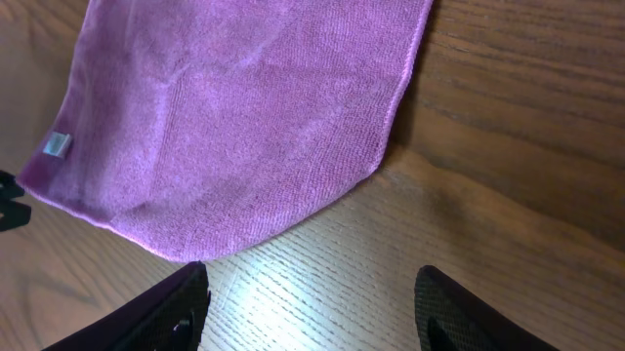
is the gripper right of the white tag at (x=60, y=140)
yes
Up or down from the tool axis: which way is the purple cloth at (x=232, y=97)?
up
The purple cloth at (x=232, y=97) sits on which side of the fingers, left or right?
left
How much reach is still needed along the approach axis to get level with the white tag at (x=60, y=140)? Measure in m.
0.193 meters
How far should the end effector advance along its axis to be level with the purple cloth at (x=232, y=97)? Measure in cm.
14.8 centimeters
